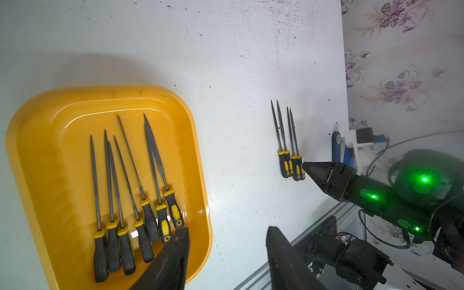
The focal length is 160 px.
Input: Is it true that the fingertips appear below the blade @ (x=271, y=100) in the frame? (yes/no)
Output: yes
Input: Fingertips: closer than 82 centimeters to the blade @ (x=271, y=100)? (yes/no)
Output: yes
